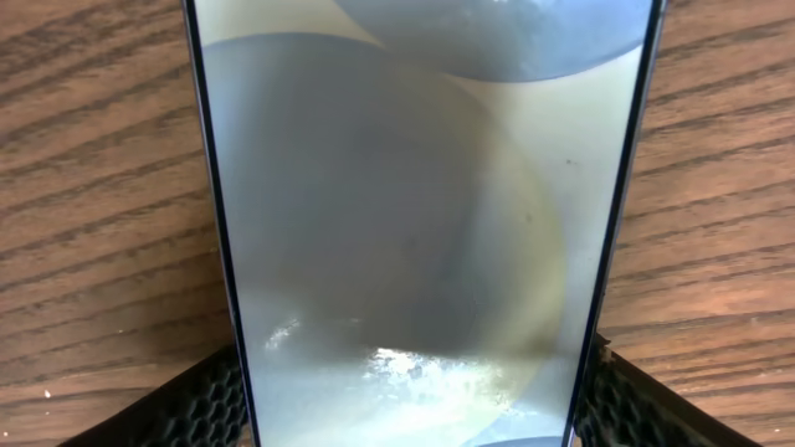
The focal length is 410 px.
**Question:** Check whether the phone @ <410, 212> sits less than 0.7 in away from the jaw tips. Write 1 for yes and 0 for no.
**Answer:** 0

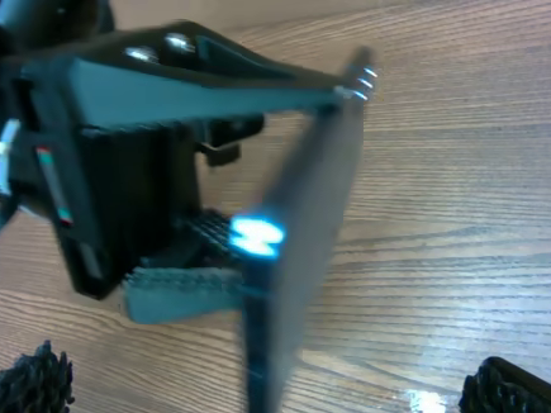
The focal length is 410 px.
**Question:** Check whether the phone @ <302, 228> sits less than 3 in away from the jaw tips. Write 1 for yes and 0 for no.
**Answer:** 1

